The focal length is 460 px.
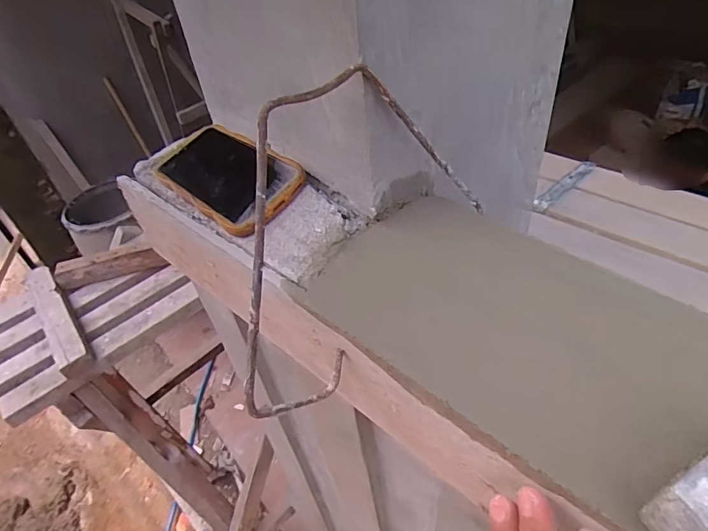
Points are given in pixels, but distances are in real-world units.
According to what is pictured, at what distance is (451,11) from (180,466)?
1.145 meters

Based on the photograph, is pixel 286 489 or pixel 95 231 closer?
pixel 286 489

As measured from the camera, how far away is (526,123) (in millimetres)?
454

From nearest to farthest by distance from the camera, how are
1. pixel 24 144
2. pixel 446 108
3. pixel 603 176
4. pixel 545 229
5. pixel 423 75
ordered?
pixel 423 75 < pixel 446 108 < pixel 545 229 < pixel 603 176 < pixel 24 144

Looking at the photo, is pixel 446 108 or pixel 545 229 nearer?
pixel 446 108

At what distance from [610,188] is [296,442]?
0.762 meters

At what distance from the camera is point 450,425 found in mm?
268

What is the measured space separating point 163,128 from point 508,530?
2556mm

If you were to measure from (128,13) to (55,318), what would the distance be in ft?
6.497

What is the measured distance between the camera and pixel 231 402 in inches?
85.92

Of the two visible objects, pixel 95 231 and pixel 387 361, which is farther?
pixel 95 231

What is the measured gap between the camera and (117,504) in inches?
80.29

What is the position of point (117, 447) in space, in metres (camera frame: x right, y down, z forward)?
(-1.094, 0.844, 2.148)

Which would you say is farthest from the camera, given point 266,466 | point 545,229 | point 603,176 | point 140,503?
point 140,503

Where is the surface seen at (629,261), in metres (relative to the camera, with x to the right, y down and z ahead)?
(0.434, -0.006, 0.732)

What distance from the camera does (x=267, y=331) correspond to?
0.404 meters

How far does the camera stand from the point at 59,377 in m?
0.828

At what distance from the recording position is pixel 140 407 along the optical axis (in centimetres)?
136.4

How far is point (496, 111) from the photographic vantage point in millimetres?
410

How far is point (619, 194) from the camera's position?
0.909m

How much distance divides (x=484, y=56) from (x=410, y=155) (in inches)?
3.88

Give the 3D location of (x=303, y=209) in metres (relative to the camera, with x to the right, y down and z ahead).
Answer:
(-0.040, -0.045, 0.371)

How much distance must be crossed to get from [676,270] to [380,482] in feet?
1.848
